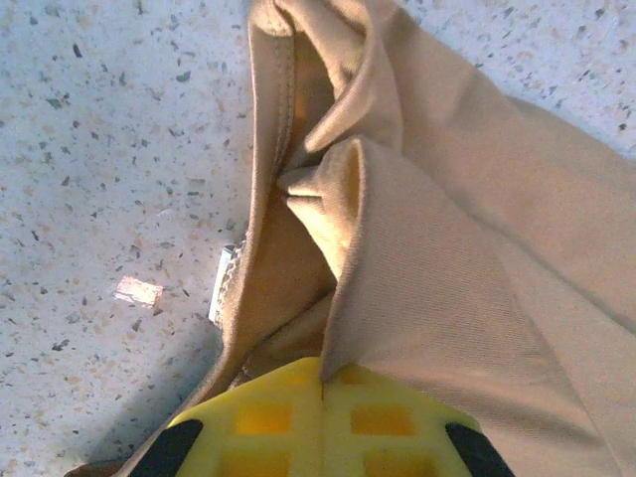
### What's the spatial distance between the small white label @ x=219, y=285 and the spot at pixel x=600, y=284? Give it in inches.
5.4 inches

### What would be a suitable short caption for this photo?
Tan fabric on a speckled surface

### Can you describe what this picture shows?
A yellow gripper reaches in from the bottom edge toward a crumpled piece of tan cloth lying on a pale, speckled surface.

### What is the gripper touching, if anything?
The yellow gripper appears to be touching the tan fabric.

### What is the distance between the spot at pixel x=429, y=111 and the spot at pixel x=394, y=27, measured point to point? Give it in inches.
1.0 inches

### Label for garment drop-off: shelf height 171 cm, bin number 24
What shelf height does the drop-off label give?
171 cm

### I want to know how far the spot at pixel x=394, y=27 is from the camera. Give it in inches.
4.3 inches

